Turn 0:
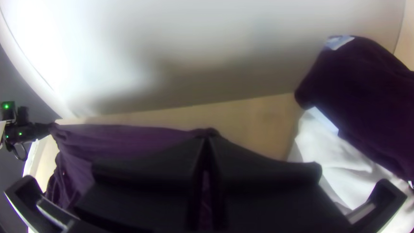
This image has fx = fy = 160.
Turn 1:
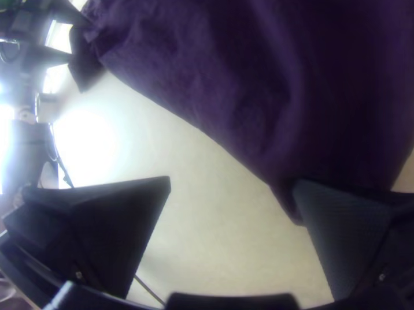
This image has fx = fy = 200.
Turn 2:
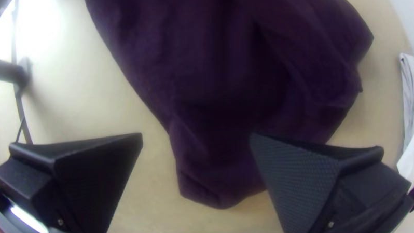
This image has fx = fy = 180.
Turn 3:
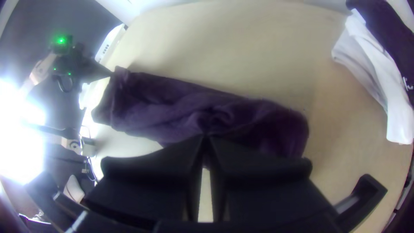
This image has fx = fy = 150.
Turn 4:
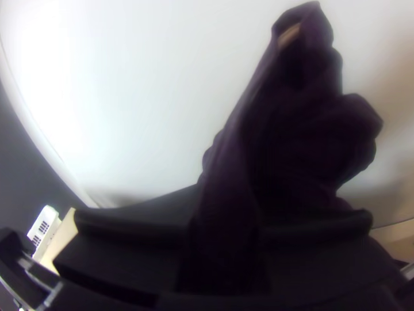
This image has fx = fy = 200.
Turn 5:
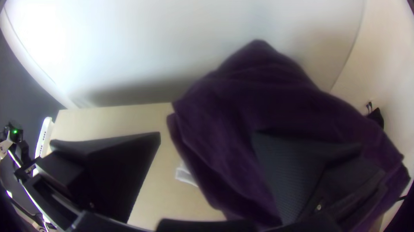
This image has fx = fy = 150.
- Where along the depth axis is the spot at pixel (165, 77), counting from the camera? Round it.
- Close to 57 cm.
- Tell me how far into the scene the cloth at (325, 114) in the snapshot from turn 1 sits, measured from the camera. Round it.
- Maybe 10 cm.
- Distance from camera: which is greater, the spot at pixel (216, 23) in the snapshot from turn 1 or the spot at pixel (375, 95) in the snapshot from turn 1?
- Farther: the spot at pixel (216, 23) in the snapshot from turn 1
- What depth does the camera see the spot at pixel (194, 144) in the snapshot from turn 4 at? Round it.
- That's 46 cm.
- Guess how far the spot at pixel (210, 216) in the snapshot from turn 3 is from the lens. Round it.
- I'd say 21 cm.
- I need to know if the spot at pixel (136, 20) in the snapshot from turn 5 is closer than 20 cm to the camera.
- no
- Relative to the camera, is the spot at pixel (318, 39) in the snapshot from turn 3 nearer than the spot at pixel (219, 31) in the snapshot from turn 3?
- yes
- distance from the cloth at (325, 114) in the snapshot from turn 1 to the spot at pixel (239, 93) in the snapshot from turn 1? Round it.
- My estimate is 5 cm.
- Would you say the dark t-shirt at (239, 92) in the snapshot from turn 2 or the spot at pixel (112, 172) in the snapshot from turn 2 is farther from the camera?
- The dark t-shirt at (239, 92) in the snapshot from turn 2 lies farther out.
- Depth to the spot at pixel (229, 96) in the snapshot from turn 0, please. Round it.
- I'd estimate 55 cm.
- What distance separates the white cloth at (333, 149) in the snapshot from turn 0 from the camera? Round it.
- 12 cm, roughly.
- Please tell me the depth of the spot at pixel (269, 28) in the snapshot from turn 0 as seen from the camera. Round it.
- Maybe 33 cm.
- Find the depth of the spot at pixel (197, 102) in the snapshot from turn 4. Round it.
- Roughly 38 cm from the viewpoint.
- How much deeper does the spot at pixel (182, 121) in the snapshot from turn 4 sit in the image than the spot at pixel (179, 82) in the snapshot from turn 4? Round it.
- Approximately 7 cm.
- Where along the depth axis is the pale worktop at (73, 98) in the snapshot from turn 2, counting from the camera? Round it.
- Maybe 15 cm.
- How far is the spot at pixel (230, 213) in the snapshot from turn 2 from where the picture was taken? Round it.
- Roughly 16 cm from the viewpoint.
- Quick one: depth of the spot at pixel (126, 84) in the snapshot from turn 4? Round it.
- I'd estimate 41 cm.
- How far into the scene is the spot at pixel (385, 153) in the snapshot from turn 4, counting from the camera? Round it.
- It's about 30 cm away.
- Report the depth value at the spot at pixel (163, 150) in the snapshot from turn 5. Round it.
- Roughly 29 cm.
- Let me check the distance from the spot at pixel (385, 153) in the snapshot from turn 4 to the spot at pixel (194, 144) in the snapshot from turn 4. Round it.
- 45 cm or so.
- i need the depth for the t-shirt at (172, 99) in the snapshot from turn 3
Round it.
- 28 cm from the camera.
